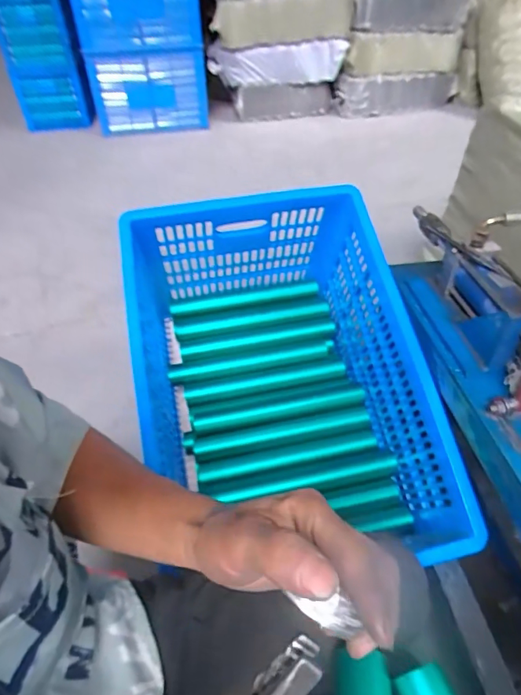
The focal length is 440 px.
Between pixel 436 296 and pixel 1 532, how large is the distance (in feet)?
2.33

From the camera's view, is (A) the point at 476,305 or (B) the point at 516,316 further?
(A) the point at 476,305

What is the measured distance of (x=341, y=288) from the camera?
977 mm

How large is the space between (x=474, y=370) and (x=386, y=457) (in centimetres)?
28.1

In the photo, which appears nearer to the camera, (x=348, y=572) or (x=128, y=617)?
(x=348, y=572)

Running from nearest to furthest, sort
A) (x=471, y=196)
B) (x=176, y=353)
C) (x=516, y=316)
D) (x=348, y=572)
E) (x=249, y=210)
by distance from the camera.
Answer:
(x=348, y=572)
(x=516, y=316)
(x=249, y=210)
(x=176, y=353)
(x=471, y=196)

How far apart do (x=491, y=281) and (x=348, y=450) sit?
1.386ft

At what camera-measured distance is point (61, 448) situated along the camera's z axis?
362 mm

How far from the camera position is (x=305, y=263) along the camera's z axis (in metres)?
1.05

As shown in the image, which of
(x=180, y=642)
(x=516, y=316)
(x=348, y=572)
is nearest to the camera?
(x=348, y=572)

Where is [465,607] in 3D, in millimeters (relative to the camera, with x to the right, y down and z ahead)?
(335, 425, 715)

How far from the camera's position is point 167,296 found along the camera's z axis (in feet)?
3.25

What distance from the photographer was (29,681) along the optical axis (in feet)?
0.94

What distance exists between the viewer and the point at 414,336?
71.6 centimetres

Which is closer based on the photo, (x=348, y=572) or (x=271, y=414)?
(x=348, y=572)

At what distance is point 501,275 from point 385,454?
380 mm

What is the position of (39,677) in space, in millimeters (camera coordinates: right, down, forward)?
(-149, 223, 296)

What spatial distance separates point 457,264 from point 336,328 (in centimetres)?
36.5

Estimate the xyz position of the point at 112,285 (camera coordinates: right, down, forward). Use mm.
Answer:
(-656, -273, 1936)

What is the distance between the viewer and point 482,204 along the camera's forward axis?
1.17 meters

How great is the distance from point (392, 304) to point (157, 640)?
0.59m

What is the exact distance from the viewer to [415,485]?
0.77 metres

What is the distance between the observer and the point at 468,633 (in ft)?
2.29
